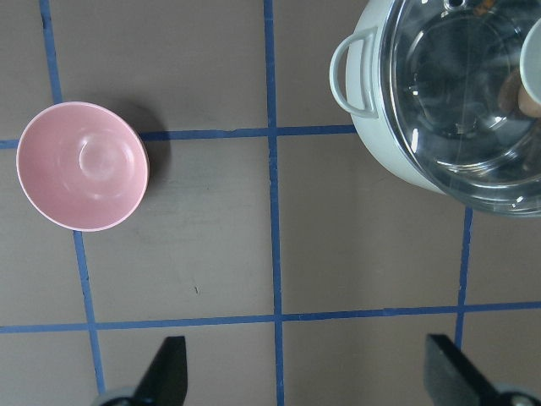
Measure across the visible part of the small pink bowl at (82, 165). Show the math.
Physical span: about 13.5 cm
Edges: (34, 118), (130, 215)
Apparent span = sqrt((130 - 34)^2 + (215 - 118)^2) = 136 px
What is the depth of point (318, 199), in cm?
47.3
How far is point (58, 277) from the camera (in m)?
0.49
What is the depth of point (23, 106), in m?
0.44
